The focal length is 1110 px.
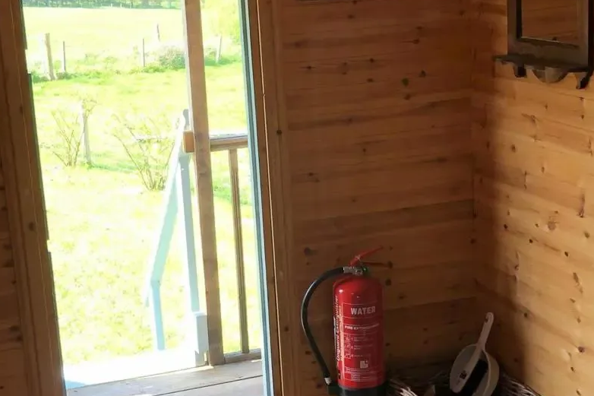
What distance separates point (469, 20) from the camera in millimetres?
4243

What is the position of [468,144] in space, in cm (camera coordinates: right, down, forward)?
(67, -21, 436)

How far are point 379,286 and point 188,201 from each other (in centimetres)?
153

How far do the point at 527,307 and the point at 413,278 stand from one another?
0.46 metres

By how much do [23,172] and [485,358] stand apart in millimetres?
1912

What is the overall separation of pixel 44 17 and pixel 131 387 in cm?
198

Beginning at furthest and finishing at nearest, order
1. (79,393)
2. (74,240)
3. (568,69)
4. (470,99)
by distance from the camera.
1. (74,240)
2. (79,393)
3. (470,99)
4. (568,69)

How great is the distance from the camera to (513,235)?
4.20 m

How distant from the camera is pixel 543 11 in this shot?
12.5 ft

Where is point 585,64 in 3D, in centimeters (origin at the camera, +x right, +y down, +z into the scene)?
(93, -43, 360)

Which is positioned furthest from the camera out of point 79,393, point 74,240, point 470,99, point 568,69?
point 74,240

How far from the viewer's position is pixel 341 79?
4.13 metres

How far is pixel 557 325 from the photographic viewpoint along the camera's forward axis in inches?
158

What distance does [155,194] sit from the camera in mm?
6714

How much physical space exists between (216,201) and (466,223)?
205cm

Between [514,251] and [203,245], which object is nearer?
[514,251]

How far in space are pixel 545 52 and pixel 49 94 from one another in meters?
3.47

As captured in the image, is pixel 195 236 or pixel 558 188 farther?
pixel 195 236

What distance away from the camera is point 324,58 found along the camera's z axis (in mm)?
4091

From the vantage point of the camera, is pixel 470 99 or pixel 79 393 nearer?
pixel 470 99

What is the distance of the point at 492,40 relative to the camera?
416 centimetres

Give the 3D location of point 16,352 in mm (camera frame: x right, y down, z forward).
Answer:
(-1006, 553, 3927)

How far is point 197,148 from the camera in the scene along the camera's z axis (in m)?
5.05
